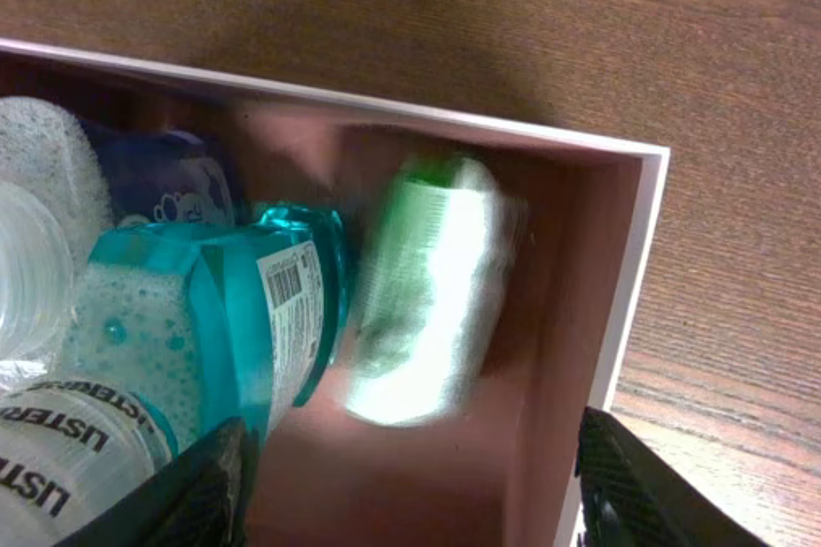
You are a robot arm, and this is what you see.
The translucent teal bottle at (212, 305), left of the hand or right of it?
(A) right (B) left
(B) left
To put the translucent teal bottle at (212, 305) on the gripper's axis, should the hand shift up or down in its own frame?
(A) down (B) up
(B) up
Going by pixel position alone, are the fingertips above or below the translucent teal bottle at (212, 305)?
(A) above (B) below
(B) below
